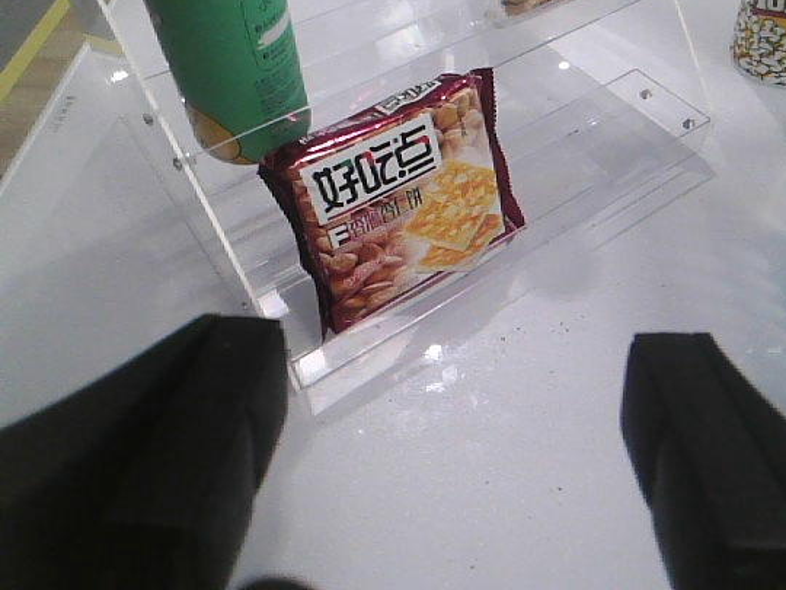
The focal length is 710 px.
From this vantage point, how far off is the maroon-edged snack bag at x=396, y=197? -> Approximately 400 millimeters.
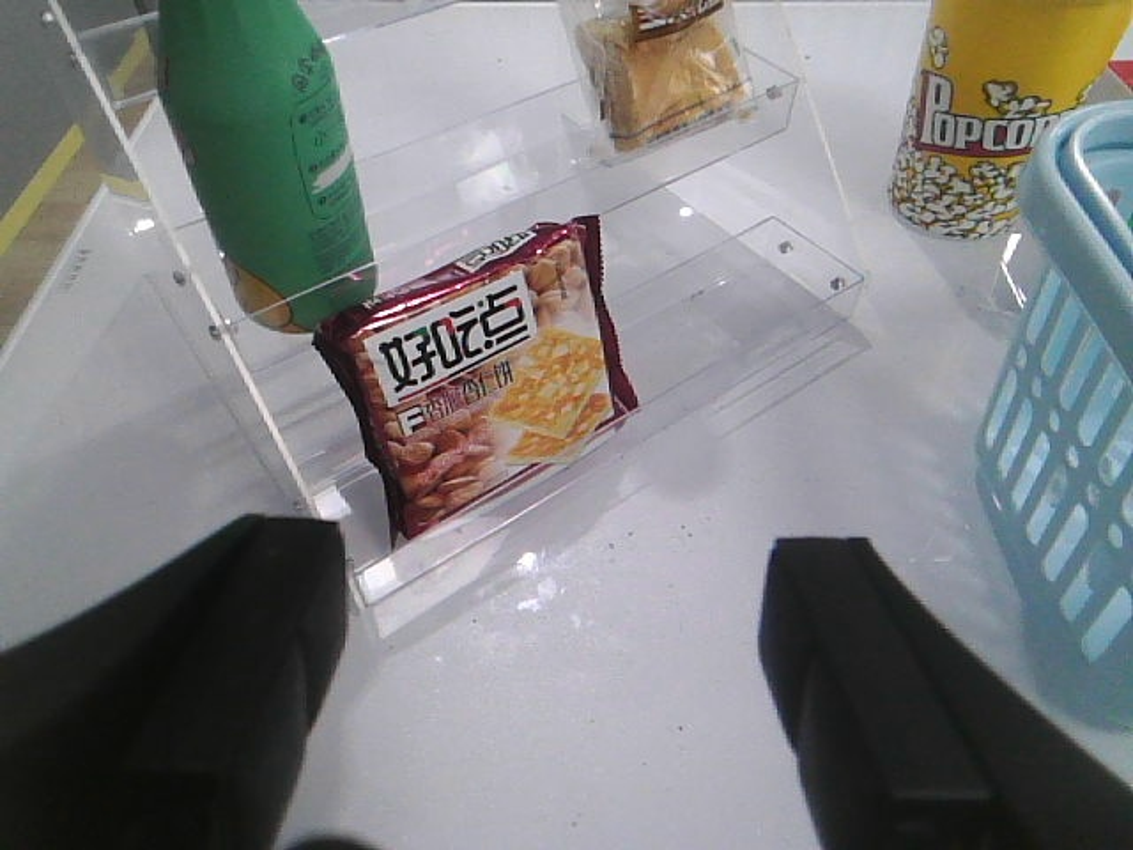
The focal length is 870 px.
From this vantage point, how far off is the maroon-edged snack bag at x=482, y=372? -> Approximately 399 millimeters.
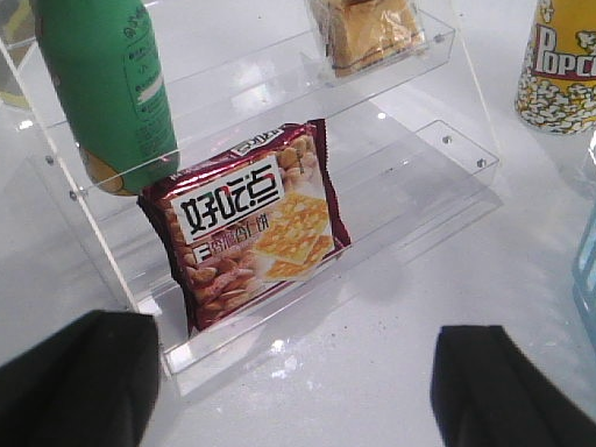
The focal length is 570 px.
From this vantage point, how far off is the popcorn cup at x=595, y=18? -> Approximately 498 millimeters.
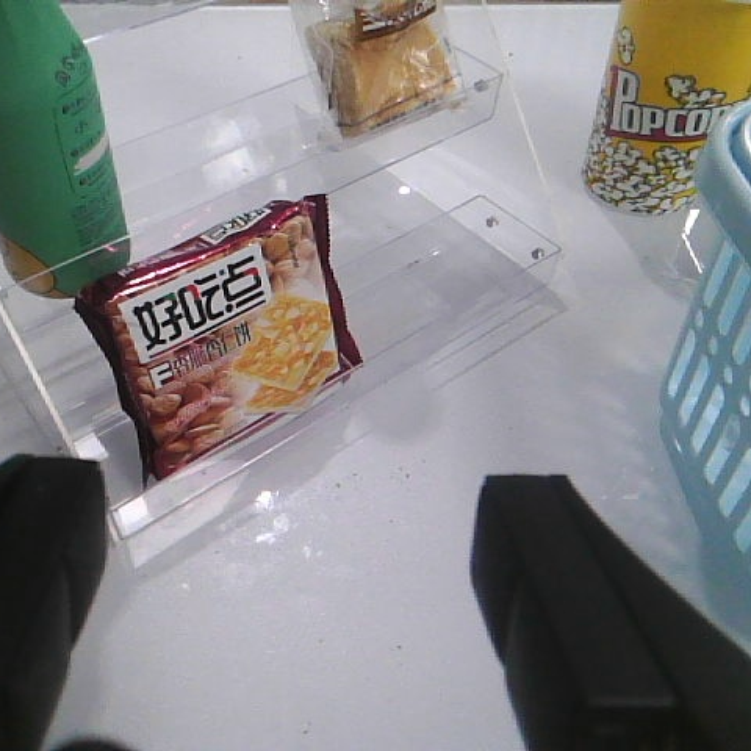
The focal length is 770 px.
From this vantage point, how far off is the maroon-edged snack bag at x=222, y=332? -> Approximately 399 millimeters.
